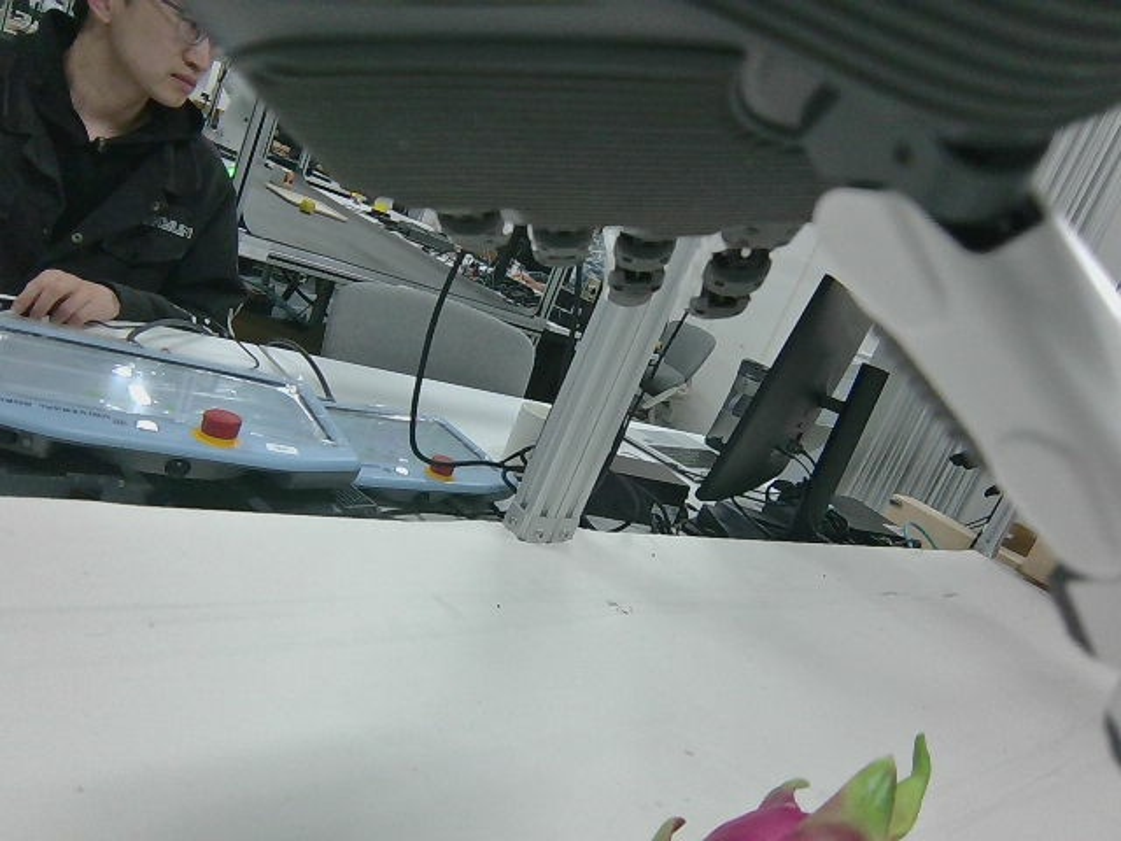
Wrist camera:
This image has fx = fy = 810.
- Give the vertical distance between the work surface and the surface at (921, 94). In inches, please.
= 11.6
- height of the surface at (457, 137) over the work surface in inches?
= 10.9
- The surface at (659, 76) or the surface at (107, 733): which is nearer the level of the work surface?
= surface at (107, 733)
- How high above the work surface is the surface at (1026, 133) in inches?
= 11.7
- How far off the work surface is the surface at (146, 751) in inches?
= 0.0
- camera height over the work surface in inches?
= 10.9
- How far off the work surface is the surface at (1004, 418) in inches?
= 10.8
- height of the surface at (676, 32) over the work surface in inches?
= 11.6
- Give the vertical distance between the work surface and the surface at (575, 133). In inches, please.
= 11.2
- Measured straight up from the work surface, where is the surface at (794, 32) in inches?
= 11.7
